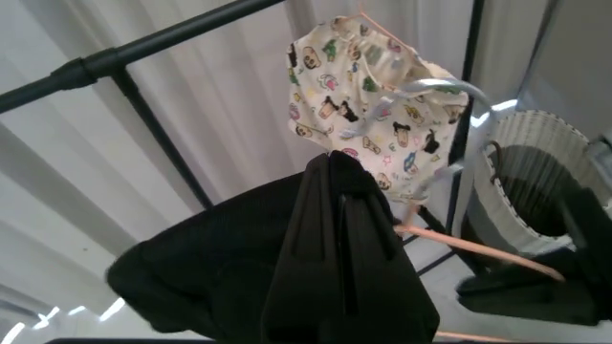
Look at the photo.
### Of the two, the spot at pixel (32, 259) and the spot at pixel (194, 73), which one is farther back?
Probably the spot at pixel (32, 259).

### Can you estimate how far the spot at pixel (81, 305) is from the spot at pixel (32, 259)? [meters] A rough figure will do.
Roughly 0.39 m.

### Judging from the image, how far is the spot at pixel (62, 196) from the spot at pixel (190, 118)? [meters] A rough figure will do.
The distance is about 0.52 m.

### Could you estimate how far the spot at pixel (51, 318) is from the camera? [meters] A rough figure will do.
I'd estimate 1.44 m.

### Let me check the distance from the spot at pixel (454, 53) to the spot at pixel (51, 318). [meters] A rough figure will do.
The distance is about 2.18 m.

